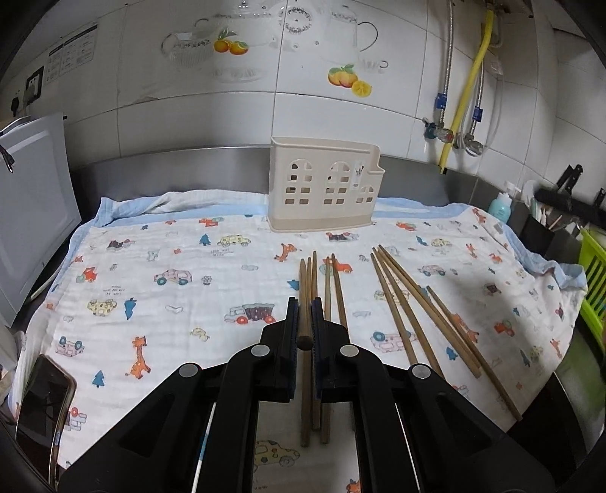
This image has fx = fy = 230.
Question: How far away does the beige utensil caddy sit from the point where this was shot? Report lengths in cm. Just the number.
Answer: 35.1

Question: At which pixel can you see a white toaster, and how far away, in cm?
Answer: Not in the image.

